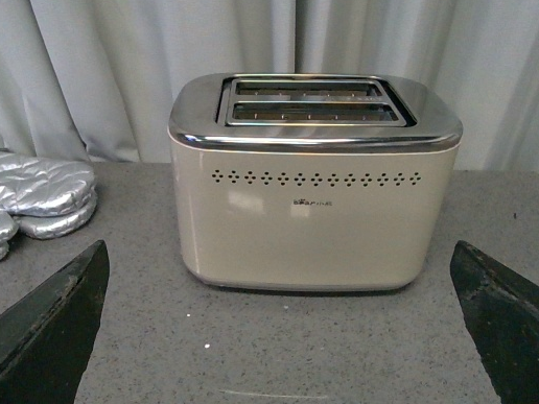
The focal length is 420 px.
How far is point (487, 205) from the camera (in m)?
0.540
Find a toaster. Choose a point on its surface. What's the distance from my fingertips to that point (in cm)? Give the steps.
Where the fingertips would meet: at (270, 251), depth ≈ 10.0 cm
Toaster: at (312, 176), depth ≈ 33.4 cm
Forward = object depth − fingertip depth = 33.4 − 10.0 = 23.4 cm
Right of the fingertips ≈ 5.3 cm
Down from the fingertips ≈ -0.8 cm
Total distance = √(forward² + right² + down²) = √(23.4² + 5.3² + (-0.8)²) = 24.0 cm
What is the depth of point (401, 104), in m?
0.382
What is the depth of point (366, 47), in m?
0.583
